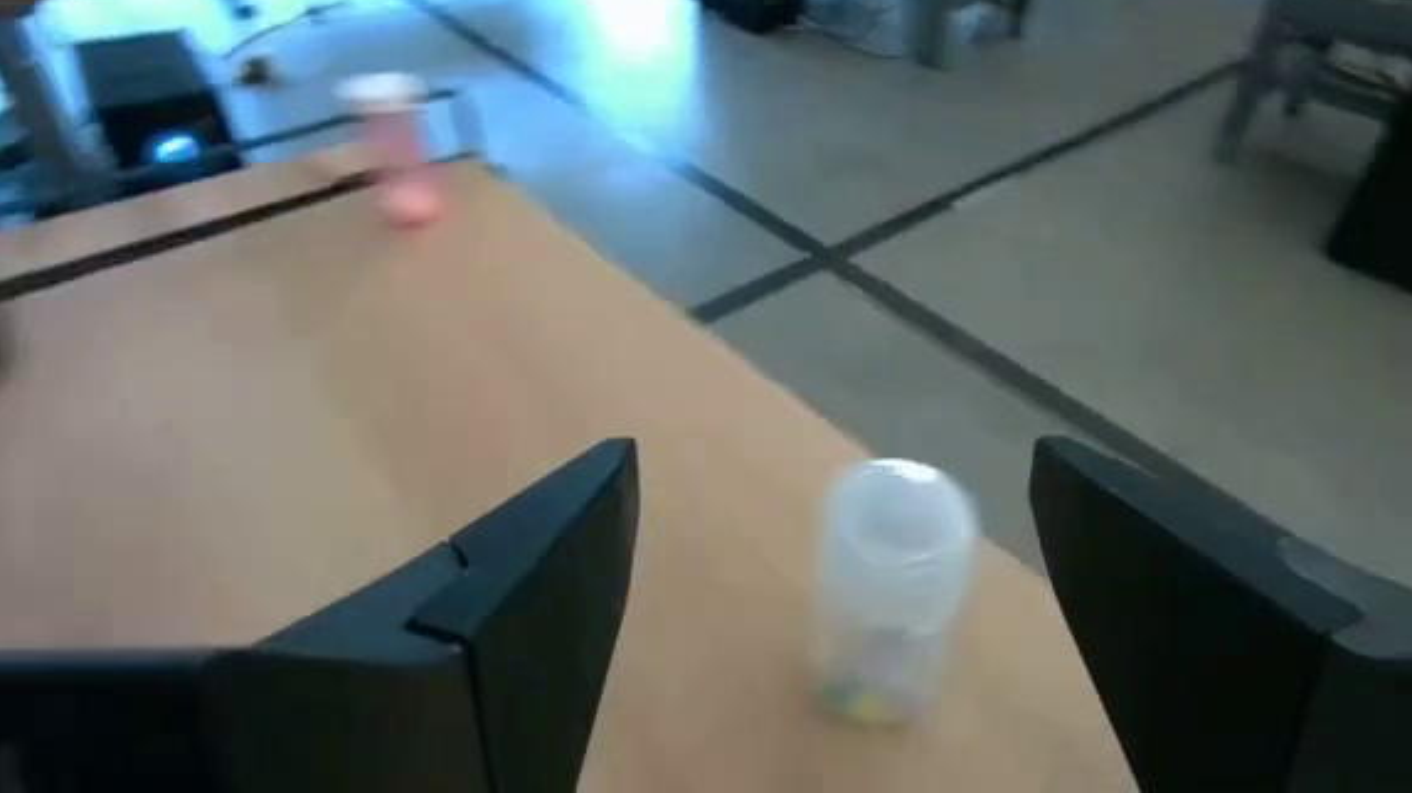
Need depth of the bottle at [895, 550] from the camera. ~15.7 cm
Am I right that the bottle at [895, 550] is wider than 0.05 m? no
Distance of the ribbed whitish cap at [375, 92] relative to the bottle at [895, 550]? ~28.3 cm
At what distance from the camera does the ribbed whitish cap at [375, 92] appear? ~31.8 cm
